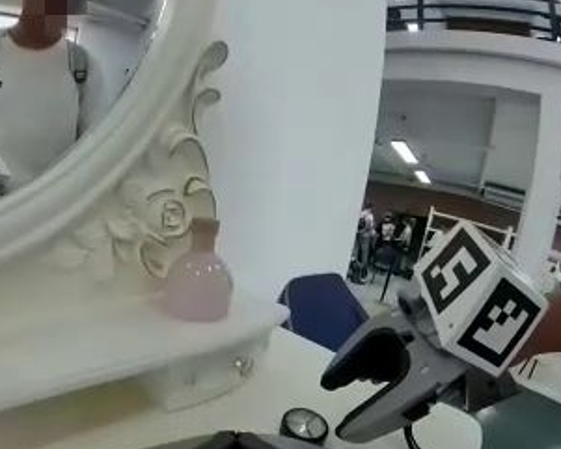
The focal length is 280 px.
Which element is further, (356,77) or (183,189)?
(356,77)

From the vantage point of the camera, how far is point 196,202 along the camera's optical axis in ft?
1.150

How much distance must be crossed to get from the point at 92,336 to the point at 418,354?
0.280 m

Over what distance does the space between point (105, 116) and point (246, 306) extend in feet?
0.891

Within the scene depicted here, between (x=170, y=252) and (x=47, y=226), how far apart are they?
0.457ft

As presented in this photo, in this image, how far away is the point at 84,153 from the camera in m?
0.231

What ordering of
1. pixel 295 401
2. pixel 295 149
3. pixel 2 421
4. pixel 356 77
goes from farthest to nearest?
1. pixel 356 77
2. pixel 295 149
3. pixel 295 401
4. pixel 2 421

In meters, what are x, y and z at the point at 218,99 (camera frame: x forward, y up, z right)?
(0.351, 0.159, -0.072)

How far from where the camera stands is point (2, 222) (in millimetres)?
169

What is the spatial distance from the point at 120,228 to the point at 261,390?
0.257 metres

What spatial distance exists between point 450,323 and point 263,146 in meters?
0.375

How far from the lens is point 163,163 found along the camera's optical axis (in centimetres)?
30.6

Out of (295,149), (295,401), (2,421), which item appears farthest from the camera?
(295,149)

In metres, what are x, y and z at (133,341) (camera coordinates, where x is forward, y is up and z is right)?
(0.204, -0.097, -0.126)

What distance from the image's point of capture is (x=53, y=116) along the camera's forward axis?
22.7 centimetres

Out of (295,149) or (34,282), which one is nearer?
(34,282)

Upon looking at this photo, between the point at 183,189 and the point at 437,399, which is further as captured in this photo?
the point at 183,189

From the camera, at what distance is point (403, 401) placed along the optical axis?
18.4 cm

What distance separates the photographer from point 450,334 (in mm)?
164

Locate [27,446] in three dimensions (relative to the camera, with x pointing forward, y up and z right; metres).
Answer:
(0.128, -0.177, -0.214)

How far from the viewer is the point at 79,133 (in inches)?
9.76

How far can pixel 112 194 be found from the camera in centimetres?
26.1

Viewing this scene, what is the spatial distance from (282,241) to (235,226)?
16.5cm
